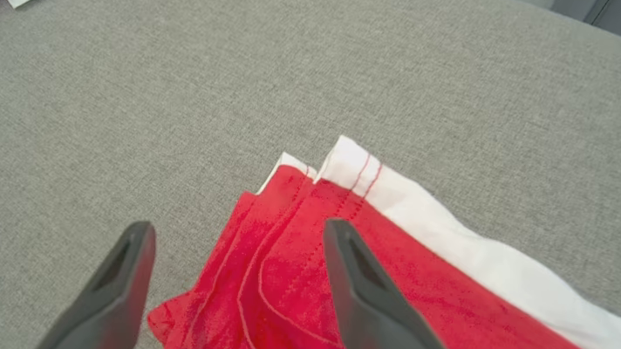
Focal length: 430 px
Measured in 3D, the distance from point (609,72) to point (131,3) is 30.4 cm.
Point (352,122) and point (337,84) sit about 2.9 cm from each other.
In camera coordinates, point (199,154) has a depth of 23.5 cm.
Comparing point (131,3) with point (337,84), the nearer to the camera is point (337,84).
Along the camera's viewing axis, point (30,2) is 30.9 cm out.
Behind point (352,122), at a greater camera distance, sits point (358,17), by 4.8 cm.
